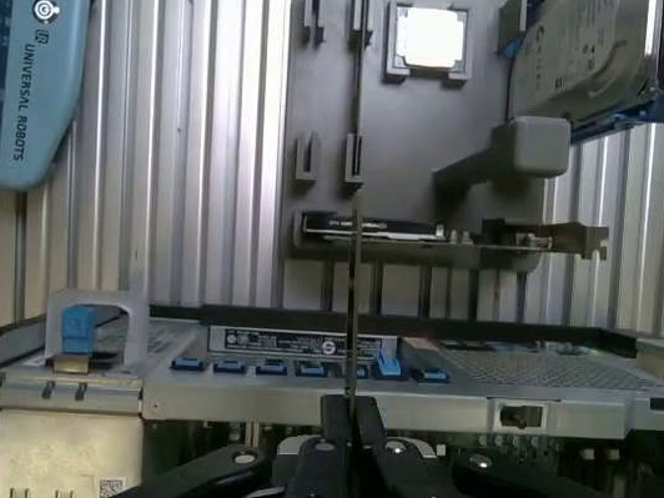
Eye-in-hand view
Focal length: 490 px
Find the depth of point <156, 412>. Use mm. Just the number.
211
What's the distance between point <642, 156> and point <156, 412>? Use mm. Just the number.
420
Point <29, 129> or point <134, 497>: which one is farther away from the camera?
point <29, 129>
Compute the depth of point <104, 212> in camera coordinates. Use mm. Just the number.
369
